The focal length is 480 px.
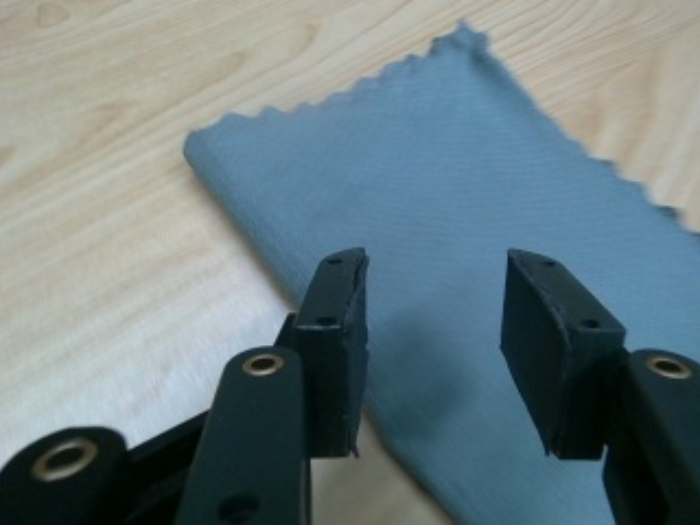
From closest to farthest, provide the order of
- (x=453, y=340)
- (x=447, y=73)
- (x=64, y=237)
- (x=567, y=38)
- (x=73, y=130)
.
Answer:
(x=453, y=340), (x=64, y=237), (x=73, y=130), (x=447, y=73), (x=567, y=38)

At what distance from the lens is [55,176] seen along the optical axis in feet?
0.50

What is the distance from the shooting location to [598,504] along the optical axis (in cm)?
9.0

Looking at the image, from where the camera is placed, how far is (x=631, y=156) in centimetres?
16.9

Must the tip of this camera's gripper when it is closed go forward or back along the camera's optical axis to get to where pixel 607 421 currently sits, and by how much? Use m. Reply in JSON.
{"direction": "back", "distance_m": 0.046}

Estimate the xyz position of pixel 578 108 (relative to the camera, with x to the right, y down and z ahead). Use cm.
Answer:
(9.1, -6.1, 18.0)

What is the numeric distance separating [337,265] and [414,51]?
0.14 m

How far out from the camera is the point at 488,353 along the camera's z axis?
108 mm

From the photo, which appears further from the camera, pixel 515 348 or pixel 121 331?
pixel 121 331

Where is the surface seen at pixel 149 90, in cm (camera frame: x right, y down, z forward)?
(-7.0, -6.0, 17.2)

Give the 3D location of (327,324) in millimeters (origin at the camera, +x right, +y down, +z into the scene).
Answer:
(-3, 9, 72)

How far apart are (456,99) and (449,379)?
11.5 centimetres

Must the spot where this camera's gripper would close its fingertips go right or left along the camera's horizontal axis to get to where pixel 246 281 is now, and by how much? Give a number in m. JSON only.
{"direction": "left", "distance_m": 0.048}

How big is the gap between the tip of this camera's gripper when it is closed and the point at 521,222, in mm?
55

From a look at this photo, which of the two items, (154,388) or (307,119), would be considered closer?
(154,388)

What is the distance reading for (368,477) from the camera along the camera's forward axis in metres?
0.11

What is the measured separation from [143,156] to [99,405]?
79 millimetres

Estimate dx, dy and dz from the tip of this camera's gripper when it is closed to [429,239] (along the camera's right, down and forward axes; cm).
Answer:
(0.4, -1.4, 2.4)

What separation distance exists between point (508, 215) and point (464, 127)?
0.04 m

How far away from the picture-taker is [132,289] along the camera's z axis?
5.24 inches

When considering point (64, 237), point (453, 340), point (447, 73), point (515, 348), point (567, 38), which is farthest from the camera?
point (567, 38)

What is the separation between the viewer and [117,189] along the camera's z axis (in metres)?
0.15

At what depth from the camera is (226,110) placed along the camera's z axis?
0.17 m

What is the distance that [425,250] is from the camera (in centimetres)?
13.1

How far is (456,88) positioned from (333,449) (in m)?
0.15

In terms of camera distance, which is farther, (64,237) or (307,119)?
(307,119)

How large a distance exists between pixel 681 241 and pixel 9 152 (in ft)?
0.71
